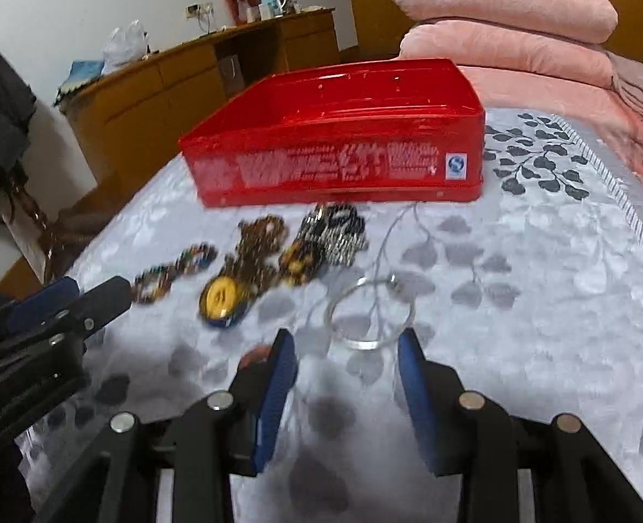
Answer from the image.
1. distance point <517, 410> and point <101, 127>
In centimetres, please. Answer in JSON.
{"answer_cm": 164.3}
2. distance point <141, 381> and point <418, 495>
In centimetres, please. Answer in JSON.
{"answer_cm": 15.9}
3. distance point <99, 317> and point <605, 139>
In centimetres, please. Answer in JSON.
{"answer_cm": 84.1}
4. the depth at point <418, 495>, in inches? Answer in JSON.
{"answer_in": 4.1}
